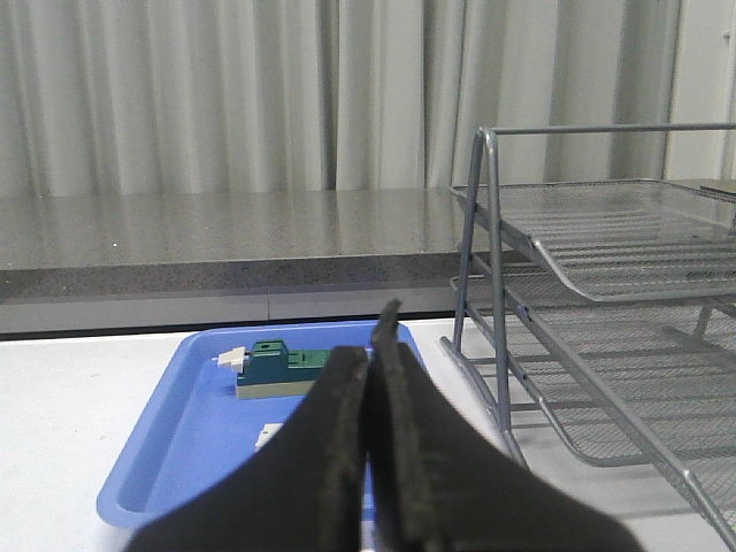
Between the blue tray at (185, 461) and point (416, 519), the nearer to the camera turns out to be point (416, 519).
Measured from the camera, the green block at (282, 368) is fifty-five centimetres away.
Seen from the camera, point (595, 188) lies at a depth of sixty-eight centimetres.
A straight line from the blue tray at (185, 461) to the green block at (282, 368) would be thirteen centimetres long.
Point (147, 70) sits one hundred fifteen centimetres from the camera.
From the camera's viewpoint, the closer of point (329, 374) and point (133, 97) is point (329, 374).
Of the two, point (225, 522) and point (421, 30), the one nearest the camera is point (225, 522).
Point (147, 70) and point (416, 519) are one hundred twenty-five centimetres apart.
